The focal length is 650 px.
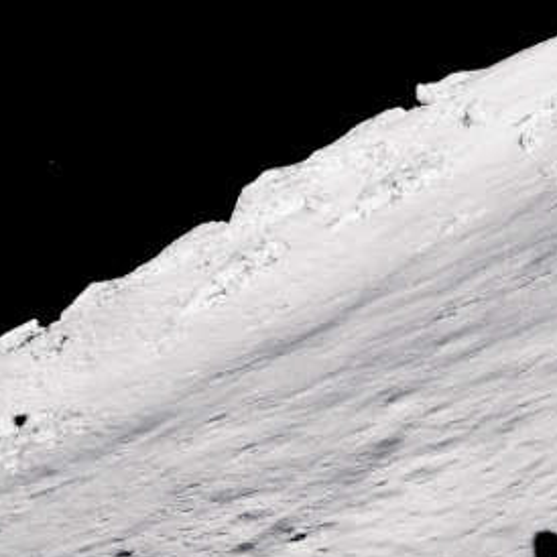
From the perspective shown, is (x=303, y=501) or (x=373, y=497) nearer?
(x=373, y=497)

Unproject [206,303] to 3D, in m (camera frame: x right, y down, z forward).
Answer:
(-6.52, 2.00, 56.20)

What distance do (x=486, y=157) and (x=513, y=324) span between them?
128 ft

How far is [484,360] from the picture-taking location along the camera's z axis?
74.4ft

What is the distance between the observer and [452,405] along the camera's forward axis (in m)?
20.8

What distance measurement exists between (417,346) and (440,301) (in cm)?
528

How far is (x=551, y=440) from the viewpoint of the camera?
664 inches

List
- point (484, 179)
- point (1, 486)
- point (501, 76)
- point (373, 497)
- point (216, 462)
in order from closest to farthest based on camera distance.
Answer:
point (373, 497) → point (216, 462) → point (1, 486) → point (484, 179) → point (501, 76)

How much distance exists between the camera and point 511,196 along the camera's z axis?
163ft

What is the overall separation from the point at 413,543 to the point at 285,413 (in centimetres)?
1137

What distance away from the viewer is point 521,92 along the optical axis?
222 ft

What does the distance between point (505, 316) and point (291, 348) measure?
15693 millimetres

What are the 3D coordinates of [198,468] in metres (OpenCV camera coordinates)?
(-3.24, 7.10, 25.43)

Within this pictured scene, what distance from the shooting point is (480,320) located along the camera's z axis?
86.0ft

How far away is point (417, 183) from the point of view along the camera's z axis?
198 feet

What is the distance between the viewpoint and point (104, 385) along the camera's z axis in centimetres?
4746

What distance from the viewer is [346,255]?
55.1m

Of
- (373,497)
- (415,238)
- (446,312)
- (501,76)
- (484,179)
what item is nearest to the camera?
(373,497)

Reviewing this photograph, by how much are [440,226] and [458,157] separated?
14.2 m

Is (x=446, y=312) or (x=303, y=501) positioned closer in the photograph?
(x=303, y=501)

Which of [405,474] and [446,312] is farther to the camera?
[446,312]

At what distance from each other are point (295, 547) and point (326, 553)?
42.7 inches

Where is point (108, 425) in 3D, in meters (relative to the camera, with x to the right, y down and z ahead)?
(-10.63, 8.92, 39.96)
